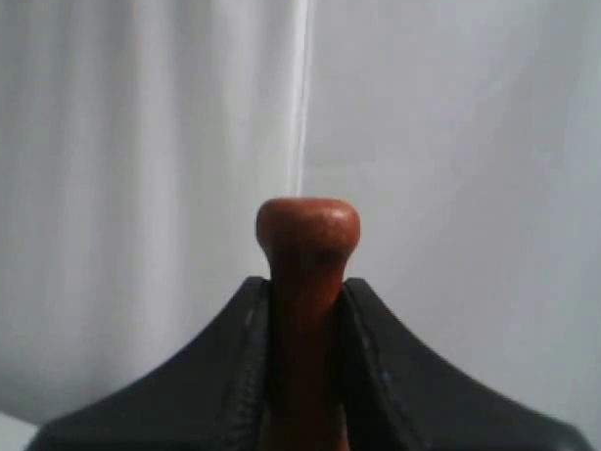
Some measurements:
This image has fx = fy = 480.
Can you tell if the spot at (59, 178) is more than 100 cm away from the camera? Return a boolean.
Answer: False
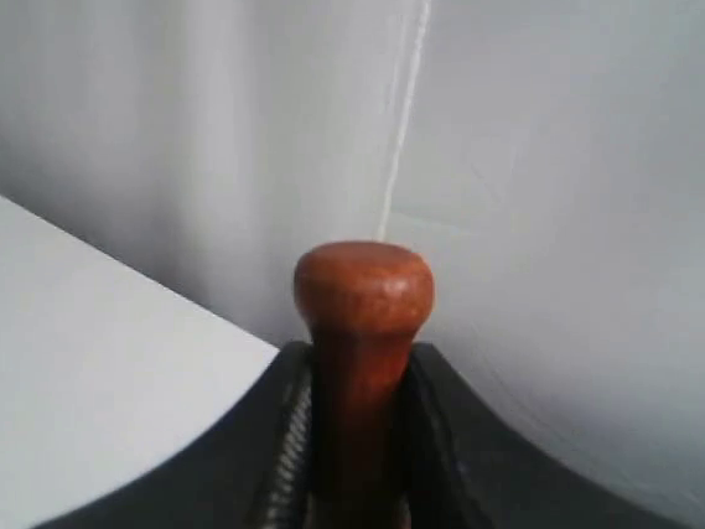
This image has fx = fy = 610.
Can you tell if the spot at (236, 94) is more than 35 cm away from the camera? Return a boolean.
Answer: True
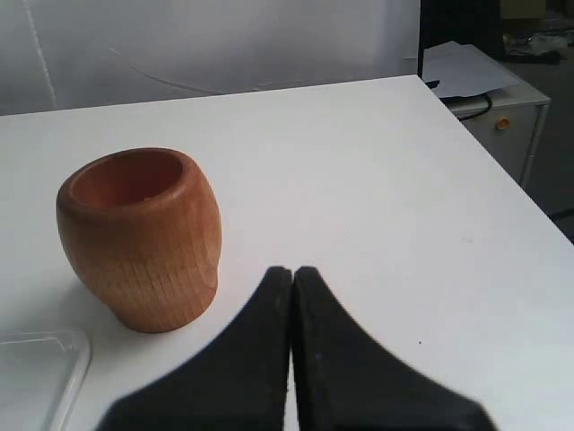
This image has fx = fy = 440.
Can you tell if the spot at (28, 250) is more than 90 cm away from the camera? Return a boolean.
Answer: False
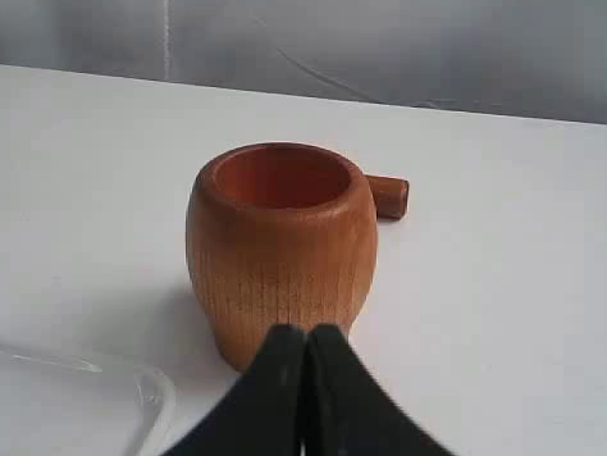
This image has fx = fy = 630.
Can you tell if the spot at (31, 136) is more than 72 cm away from the camera? Return a boolean.
Answer: False
